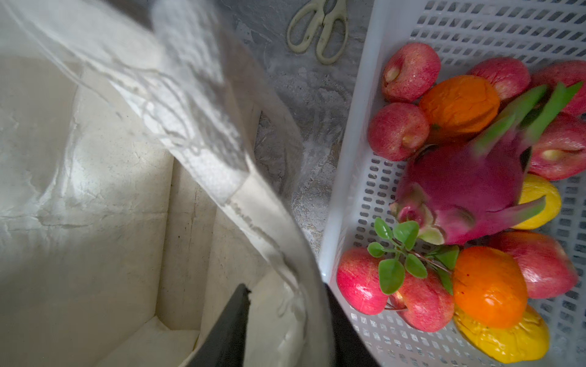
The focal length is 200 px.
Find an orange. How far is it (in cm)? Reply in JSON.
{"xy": [487, 278], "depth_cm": 17.0}
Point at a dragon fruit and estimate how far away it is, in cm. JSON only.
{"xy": [458, 190], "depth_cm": 17.5}
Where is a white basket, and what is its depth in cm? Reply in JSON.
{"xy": [522, 18], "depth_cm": 19.1}
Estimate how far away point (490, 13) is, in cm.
19.4
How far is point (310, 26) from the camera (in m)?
0.28
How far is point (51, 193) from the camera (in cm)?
19.4
